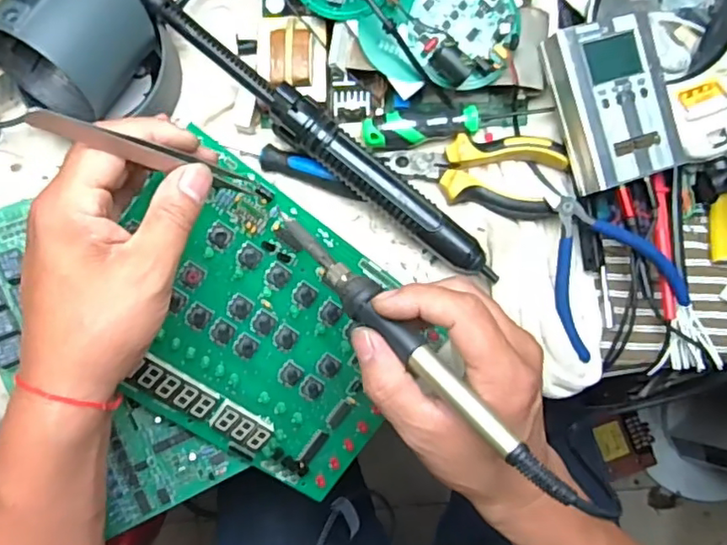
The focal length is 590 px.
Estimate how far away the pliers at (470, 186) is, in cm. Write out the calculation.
Edge pixels: (380, 158), (567, 172)
True size parallel to the image plane ~ 12.8 cm
Size in pixels = sqrt((567 - 380)**2 + (172 - 158)**2) = 188 px
Depth = focal length * true size / size in pixels = 590 * 12.8 / 188 = 40.2 cm
